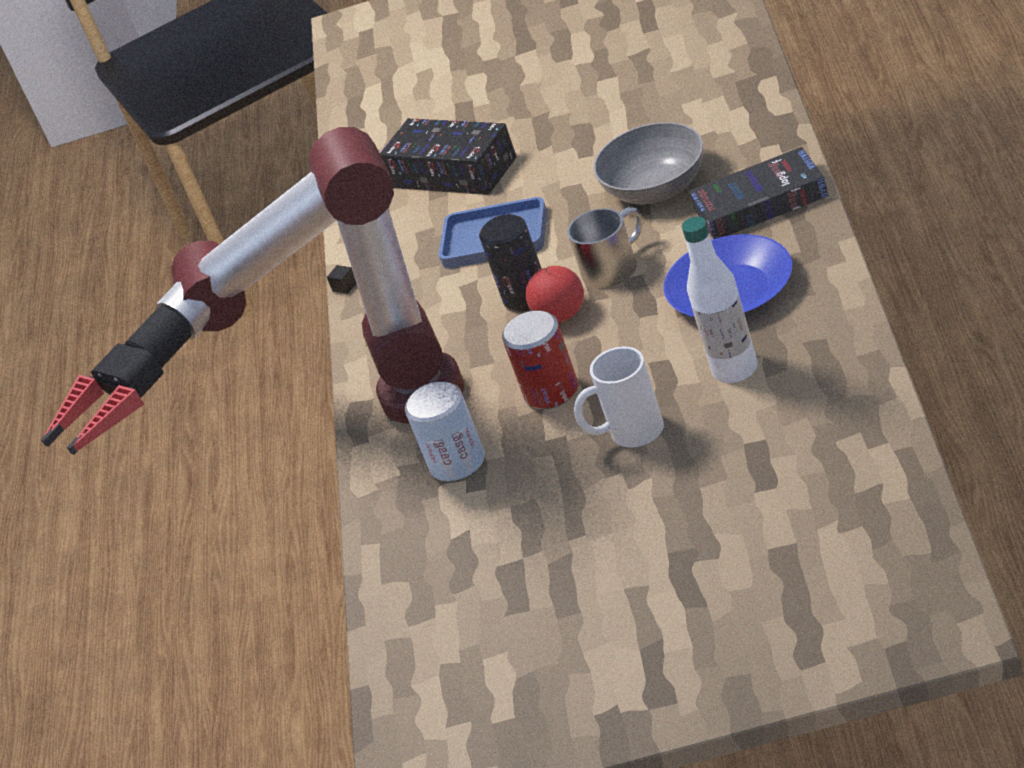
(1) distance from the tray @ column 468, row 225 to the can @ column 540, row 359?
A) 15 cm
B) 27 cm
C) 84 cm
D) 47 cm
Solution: D) 47 cm
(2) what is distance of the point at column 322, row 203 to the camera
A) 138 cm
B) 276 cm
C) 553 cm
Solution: B) 276 cm
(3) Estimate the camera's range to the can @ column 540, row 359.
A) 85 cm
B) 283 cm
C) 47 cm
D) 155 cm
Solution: B) 283 cm
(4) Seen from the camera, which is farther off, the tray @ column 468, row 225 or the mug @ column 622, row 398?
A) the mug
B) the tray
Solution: B) the tray
